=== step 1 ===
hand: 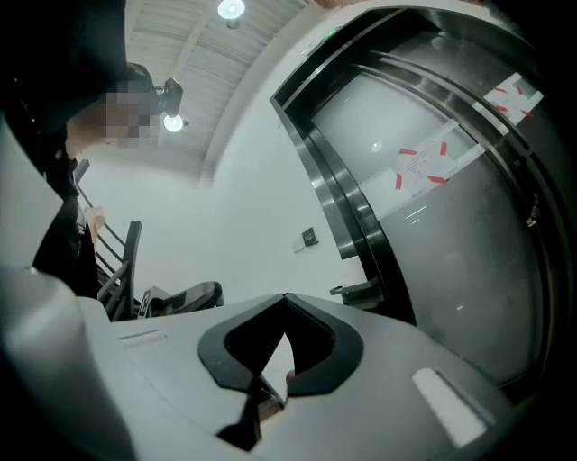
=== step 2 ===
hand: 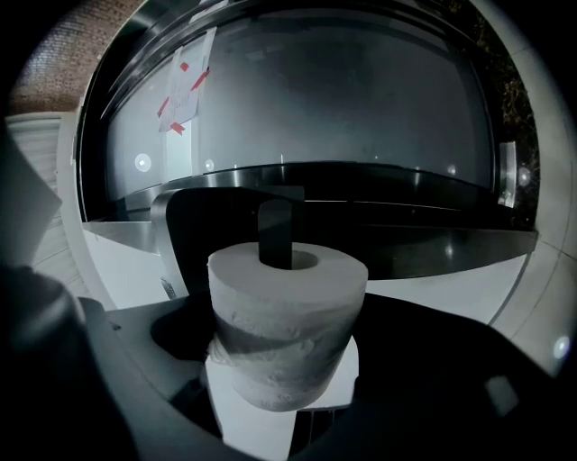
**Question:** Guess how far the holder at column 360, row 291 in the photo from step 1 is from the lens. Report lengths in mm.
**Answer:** Estimated at 468 millimeters.

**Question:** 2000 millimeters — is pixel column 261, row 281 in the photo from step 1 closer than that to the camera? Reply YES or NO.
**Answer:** YES

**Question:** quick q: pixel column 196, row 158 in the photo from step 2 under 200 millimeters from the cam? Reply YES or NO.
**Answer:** NO

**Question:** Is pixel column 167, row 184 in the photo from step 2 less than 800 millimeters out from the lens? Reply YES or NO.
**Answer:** YES

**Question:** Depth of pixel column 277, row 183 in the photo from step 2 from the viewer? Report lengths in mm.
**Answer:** Its depth is about 359 millimeters.

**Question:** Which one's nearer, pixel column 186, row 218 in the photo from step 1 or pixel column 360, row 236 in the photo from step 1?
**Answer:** It's pixel column 360, row 236 in the photo from step 1.

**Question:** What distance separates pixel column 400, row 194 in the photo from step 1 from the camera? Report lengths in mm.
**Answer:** Somewhere near 583 millimeters.

